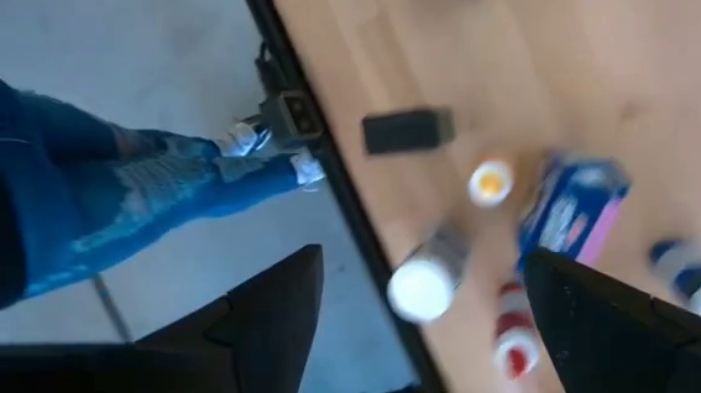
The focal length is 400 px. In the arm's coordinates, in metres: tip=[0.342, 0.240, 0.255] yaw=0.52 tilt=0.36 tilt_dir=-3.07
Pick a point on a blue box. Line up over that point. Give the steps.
Blue box: at (569, 213)
Spot straight below the gripper: (489, 175)
Error right in the image ≈ 0.048 m
Error up in the image ≈ -0.015 m
Image right, in the arm's axes = (cos(yaw), sin(yaw)) = (cos(0.52), sin(0.52)) = (0.868, 0.497)
Image up, in the arm's axes = (-sin(yaw), cos(yaw)) = (-0.497, 0.868)
Move = error right × image right + error up × image up = 0.048 × (0.868, 0.497) + (-0.015) × (-0.497, 0.868) = (0.049, 0.011) m
Target = tip + move = (0.342, 0.240) + (0.049, 0.011) = (0.391, 0.251) m
Distance to move = √(0.049² + 0.011²) = 0.050 m
Already lined up (within 0.02 m)? 0.050 ≥ 0.02, so no
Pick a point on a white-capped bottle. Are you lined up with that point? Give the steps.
White-capped bottle: at (427, 282)
Spot straight below the gripper: (489, 175)
Error right in the image ≈ -0.038 m
Error up in the image ≈ -0.076 m
Image right, in the arm's axes = (cos(yaw), sin(yaw)) = (cos(0.52), sin(0.52)) = (0.868, 0.497)
Image up, in the arm's axes = (-sin(yaw), cos(yaw)) = (-0.497, 0.868)
Move = error right × image right + error up × image up = -0.038 × (0.868, 0.497) + (-0.076) × (-0.497, 0.868) = (0.005, -0.085) m
Target = tip + move = (0.342, 0.240) + (0.005, -0.085) = (0.347, 0.155) m
Distance to move = √(0.005² + (-0.085)²) = 0.085 m
Lined up (within 0.02 m)? 0.085 ≥ 0.02, so no
